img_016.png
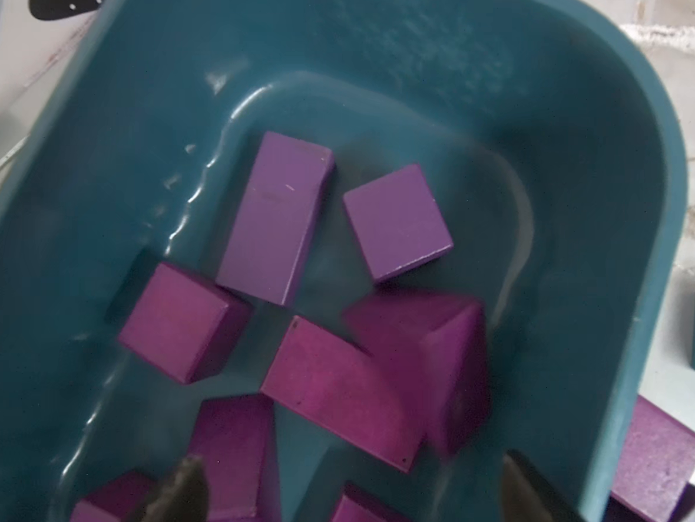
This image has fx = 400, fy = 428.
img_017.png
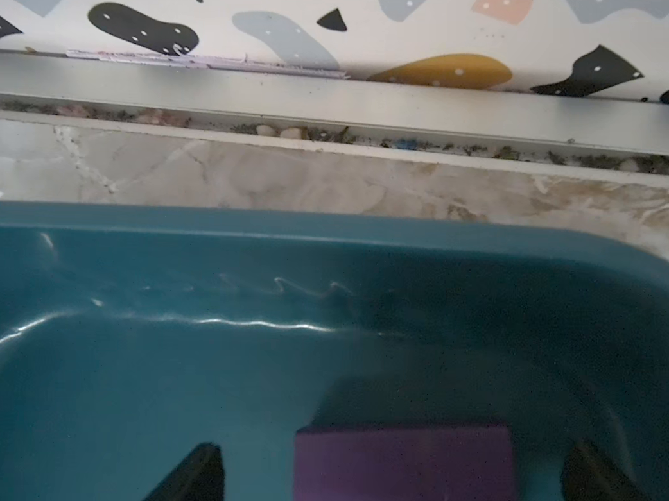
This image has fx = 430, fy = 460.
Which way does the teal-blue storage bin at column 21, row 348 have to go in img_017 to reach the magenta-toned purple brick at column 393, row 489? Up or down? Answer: down
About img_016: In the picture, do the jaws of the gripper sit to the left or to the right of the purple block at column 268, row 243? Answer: right
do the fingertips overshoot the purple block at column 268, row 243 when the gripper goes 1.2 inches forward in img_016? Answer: No.
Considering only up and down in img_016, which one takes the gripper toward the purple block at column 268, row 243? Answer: up
